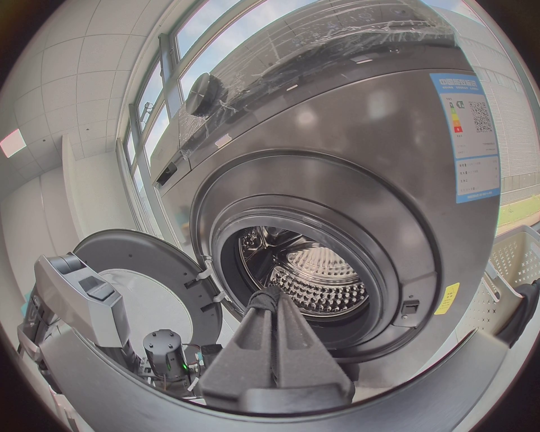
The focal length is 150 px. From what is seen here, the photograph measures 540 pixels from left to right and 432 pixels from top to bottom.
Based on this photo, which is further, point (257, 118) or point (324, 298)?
point (324, 298)

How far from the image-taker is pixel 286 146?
134 millimetres

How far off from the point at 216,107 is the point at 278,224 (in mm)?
164

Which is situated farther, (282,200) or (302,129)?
(282,200)

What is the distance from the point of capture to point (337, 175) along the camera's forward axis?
12.5 centimetres

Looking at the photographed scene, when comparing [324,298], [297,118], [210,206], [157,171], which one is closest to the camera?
[297,118]

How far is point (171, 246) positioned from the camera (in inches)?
11.50

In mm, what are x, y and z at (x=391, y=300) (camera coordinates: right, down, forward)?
(155, 109, 139)

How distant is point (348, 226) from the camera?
0.467 feet

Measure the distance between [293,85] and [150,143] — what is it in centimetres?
264.5

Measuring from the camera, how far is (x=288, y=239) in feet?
1.84

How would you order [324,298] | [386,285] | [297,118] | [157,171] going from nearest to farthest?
[297,118] → [386,285] → [157,171] → [324,298]

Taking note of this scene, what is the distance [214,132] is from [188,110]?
56mm

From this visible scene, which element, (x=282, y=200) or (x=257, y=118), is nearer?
(x=257, y=118)

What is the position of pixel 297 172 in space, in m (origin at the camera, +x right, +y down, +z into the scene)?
(0.028, -0.044, 0.145)

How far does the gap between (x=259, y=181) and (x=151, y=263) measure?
299mm

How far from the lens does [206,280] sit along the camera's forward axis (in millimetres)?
326

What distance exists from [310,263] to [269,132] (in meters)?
0.48

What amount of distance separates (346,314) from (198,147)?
428 mm

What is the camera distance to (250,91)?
121 millimetres

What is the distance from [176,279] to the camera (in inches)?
11.12

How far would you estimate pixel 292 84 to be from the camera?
104 mm

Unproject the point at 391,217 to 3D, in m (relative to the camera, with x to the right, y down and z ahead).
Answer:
(0.113, 0.002, 0.114)
